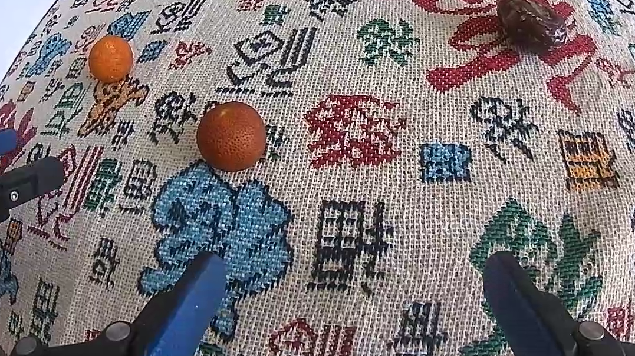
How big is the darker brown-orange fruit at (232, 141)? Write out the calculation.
Physical size ≈ 3.1 cm
Opposite edges: (225, 103), (238, 171)
Size in the image = √((238 - 225)² + (171 - 103)²) = 69 px
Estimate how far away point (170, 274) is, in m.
0.14
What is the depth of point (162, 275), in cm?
14.1
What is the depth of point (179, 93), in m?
0.20
